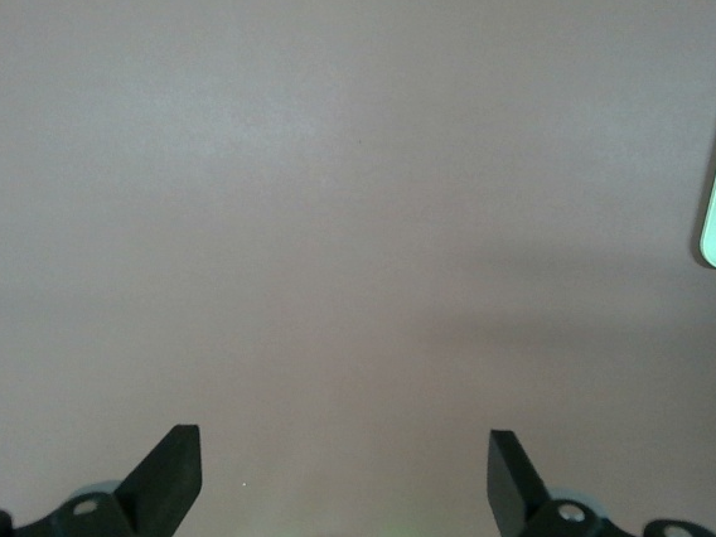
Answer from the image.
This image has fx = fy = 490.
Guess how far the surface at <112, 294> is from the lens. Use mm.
648 millimetres
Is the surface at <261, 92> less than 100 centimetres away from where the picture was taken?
yes
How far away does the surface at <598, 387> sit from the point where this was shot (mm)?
625 millimetres
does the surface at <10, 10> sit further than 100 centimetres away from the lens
no
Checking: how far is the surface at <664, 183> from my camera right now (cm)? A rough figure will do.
58 centimetres
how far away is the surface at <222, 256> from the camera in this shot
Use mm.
629 millimetres
